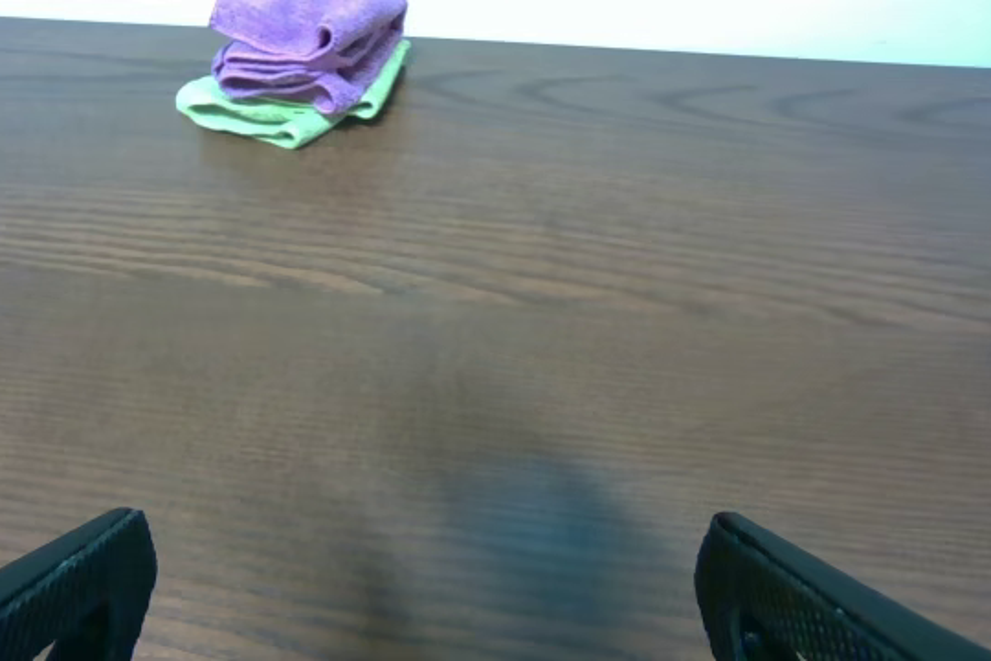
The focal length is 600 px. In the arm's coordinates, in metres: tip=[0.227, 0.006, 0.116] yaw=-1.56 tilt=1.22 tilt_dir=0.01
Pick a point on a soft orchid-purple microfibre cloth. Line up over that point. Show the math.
Soft orchid-purple microfibre cloth: at (300, 30)
Spot straight below the gripper: below the picture
Offset right in the picture: about -0.082 m
Offset up in the picture: about 0.375 m
Picture right, in the arm's axes = (cos(yaw), sin(yaw)) = (cos(-1.56), sin(-1.56)) = (0.011, -1.000)
Picture up, in the arm's axes = (-sin(yaw), cos(yaw)) = (1.000, 0.011)
Move = offset right * picture right + offset up * picture up = -0.082 * (0.011, -1.000) + 0.375 * (1.000, 0.011) = (0.374, 0.086) m
New position = tip + move = (0.227, 0.006) + (0.374, 0.086) = (0.601, 0.092) m
Distance to move = sqrt(0.374^2 + 0.086^2) = 0.384 m
Lined up before moving (within 0.02 m)? 0.384 >= 0.02, so no
